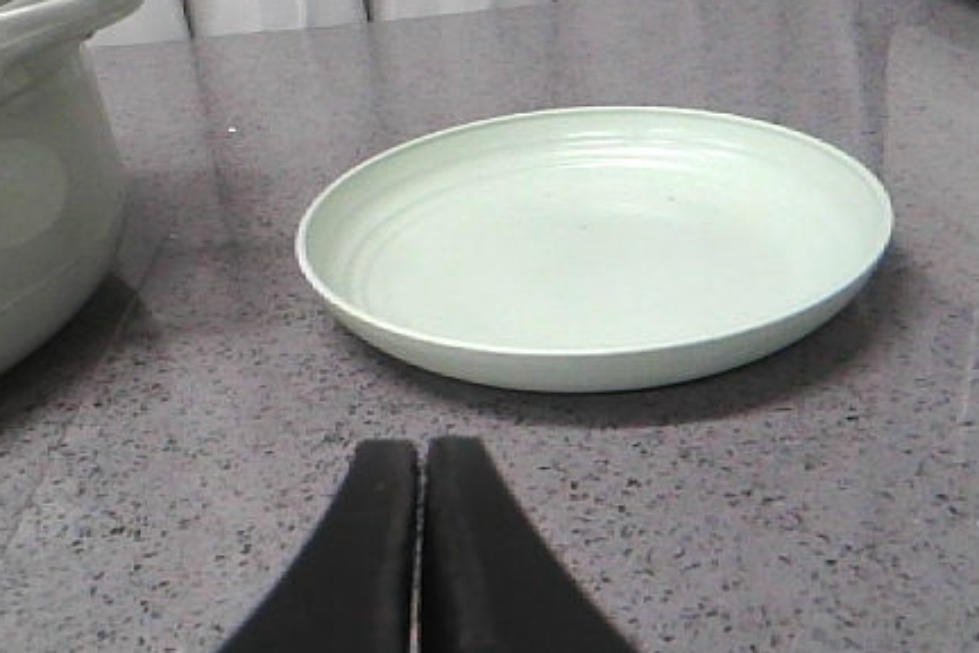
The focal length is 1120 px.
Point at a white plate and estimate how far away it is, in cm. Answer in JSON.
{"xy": [588, 248], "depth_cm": 40.6}
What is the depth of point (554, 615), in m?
0.082
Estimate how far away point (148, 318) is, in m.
0.407
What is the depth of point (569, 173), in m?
0.454
